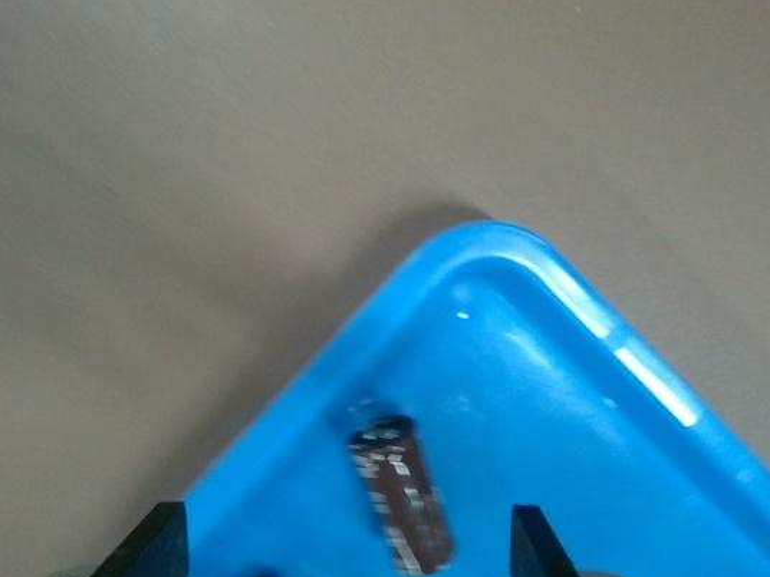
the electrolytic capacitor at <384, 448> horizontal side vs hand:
Right.
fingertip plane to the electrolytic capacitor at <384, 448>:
5.3 centimeters.
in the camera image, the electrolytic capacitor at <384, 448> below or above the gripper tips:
Above.
